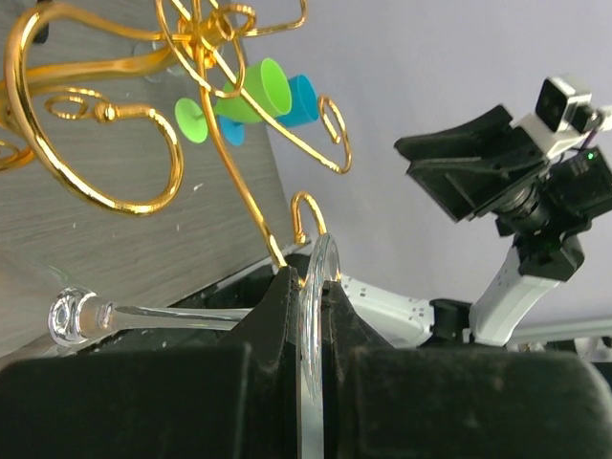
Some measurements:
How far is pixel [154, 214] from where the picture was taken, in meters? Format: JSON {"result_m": 0.573}
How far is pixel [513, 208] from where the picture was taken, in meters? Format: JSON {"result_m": 0.433}
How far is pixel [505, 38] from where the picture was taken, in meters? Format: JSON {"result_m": 0.738}
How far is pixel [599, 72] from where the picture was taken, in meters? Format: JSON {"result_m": 0.692}
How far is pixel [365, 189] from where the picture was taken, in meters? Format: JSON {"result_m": 0.900}
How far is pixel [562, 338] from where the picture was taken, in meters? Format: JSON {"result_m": 0.782}
